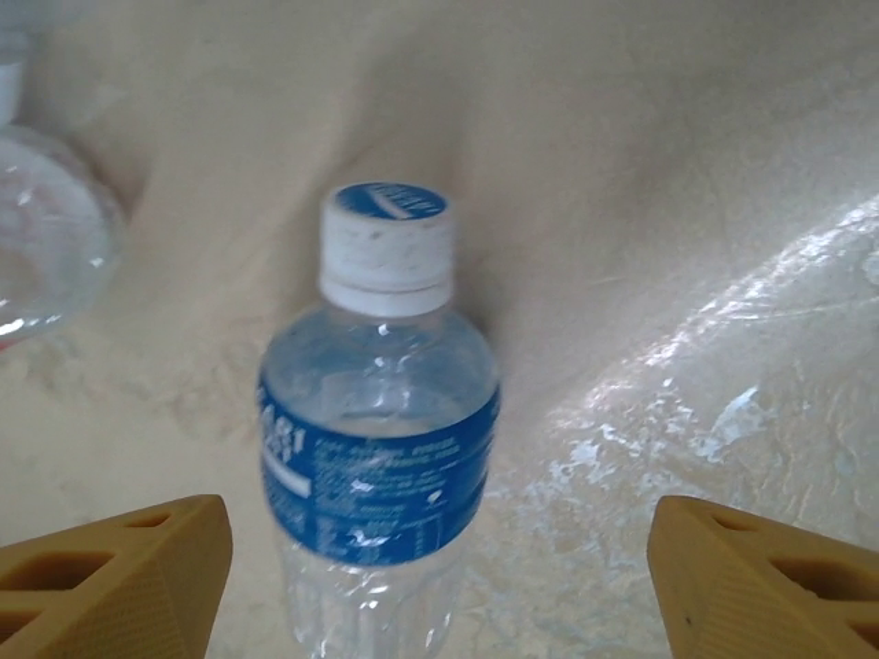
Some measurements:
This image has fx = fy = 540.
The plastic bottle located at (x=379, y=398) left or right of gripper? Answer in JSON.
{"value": "left"}

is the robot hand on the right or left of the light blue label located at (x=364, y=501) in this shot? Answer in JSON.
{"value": "right"}

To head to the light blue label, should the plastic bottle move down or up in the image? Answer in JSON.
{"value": "down"}

